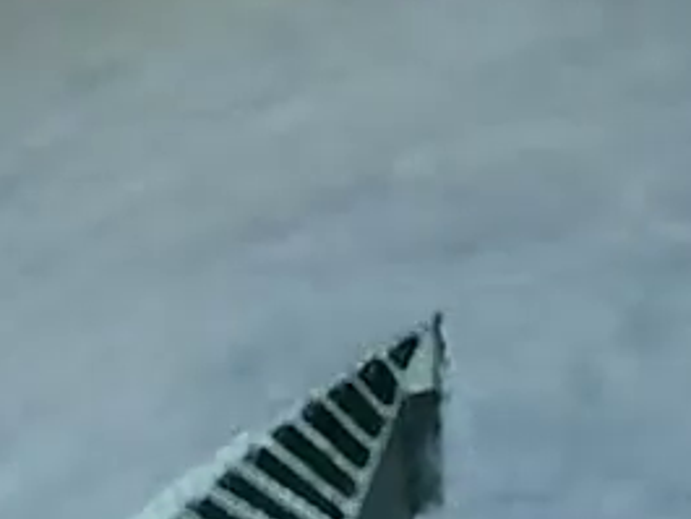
How far off is pixel [577, 207] from whoever took this picture?
(A) 37.6 centimetres (B) 17.7 centimetres (C) 12.2 centimetres (D) 25.8 centimetres
Answer:
(D)
Distance of pixel [82, 439] from the lens?
(A) 31.5 centimetres (B) 46.6 centimetres
Answer:
(A)
How far would I have to move to get from pixel [366, 382] to pixel [577, 207] in a straight line?
(A) 14.5 centimetres (B) 7.3 centimetres
Answer:
(A)
Quick one: depth of pixel [546, 241]?
(A) 46.8 centimetres (B) 25.8 centimetres
Answer:
(B)
Compared with pixel [82, 97], is pixel [392, 43] closer to the camera?
(A) Yes (B) No
Answer:
(A)
Which is nearer to the camera, would you say: pixel [366, 382] or pixel [267, 58]?
(A) pixel [267, 58] (B) pixel [366, 382]
Answer:
(B)
For the log: distance between pixel [82, 439] and pixel [267, 58]?
(A) 5.5 centimetres (B) 11.4 centimetres
Answer:
(B)
